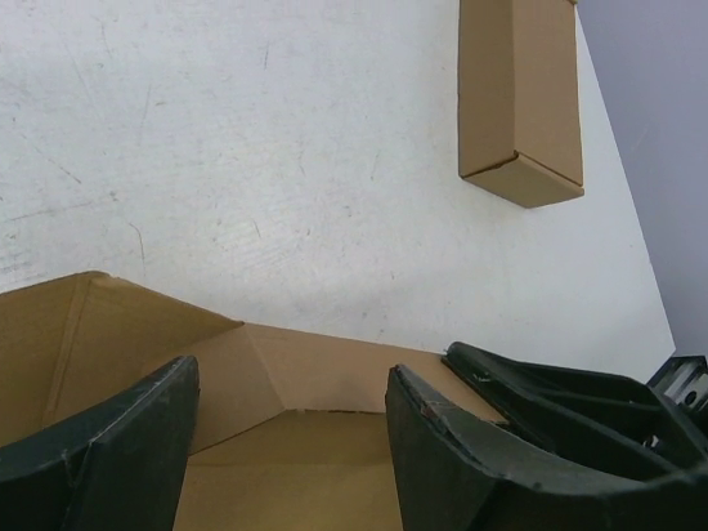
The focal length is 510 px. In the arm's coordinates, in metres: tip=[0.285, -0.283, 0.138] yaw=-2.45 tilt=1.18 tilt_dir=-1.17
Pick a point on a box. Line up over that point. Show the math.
Box: pixel (520, 139)
Going straight down, the gripper lands at: (261, 375)
Gap right in the image ≈ 0.233 m
Gap up in the image ≈ 0.185 m
Image right, in the arm's axes = (cos(yaw), sin(yaw)) = (cos(-2.45), sin(-2.45)) = (-0.770, -0.638)
Image up, in the arm's axes = (-sin(yaw), cos(yaw)) = (0.638, -0.770)
Move = gap right × image right + gap up × image up = 0.233 × (-0.770, -0.638) + 0.185 × (0.638, -0.770) = (-0.061, -0.291) m
Goal = tip + move = (0.285, -0.283) + (-0.061, -0.291) = (0.224, -0.574) m
Length of the move = √((-0.061)² + (-0.291)²) = 0.297 m
Already lined up (within 0.02 m)? 0.297 ≥ 0.02, so no
